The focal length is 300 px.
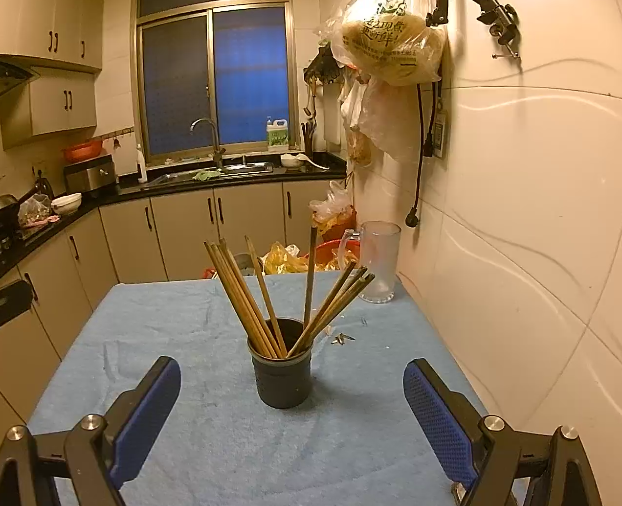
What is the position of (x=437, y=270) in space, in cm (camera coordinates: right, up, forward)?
(31.9, -4.0, 71.1)

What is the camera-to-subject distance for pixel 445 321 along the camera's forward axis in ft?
2.193

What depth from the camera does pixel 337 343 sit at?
48.7 centimetres

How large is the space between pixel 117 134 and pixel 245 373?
2082 mm

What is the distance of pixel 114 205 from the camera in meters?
1.413

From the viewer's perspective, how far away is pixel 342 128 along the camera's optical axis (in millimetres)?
1501

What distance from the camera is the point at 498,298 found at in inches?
18.81

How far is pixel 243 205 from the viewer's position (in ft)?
5.082

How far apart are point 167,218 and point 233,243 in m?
0.397

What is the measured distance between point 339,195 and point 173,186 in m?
0.868

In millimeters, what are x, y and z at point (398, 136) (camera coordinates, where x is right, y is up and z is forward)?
(227, 301, 714)

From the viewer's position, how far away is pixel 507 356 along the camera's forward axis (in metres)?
0.433

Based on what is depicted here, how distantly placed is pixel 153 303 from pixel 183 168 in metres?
1.570

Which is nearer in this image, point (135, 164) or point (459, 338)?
point (459, 338)

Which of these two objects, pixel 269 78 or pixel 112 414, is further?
pixel 269 78

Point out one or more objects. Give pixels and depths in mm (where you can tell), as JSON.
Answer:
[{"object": "dark cup", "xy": [283, 375], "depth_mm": 333}, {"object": "blue towel", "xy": [235, 468], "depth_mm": 274}, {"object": "clear glass mug", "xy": [376, 263]}]

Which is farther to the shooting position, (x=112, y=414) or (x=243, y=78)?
(x=243, y=78)

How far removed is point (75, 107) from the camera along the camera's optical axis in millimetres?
1334
